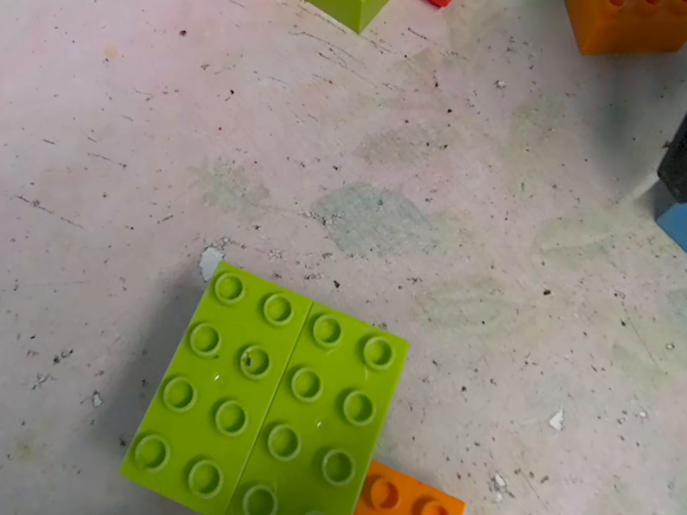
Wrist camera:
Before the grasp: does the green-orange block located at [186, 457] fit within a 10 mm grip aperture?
No
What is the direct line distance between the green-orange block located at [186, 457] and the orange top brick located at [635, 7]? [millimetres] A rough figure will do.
240 mm
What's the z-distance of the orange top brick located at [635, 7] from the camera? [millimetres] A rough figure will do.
248 mm
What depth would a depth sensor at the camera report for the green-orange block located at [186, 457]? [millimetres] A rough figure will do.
160 mm
